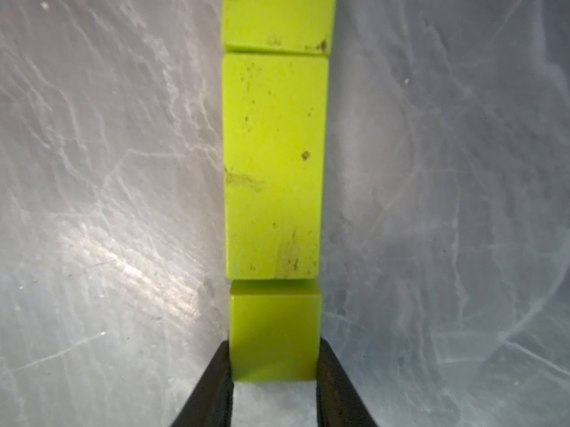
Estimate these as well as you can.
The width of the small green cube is 3.0 cm.
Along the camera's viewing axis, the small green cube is 8.0 cm out.
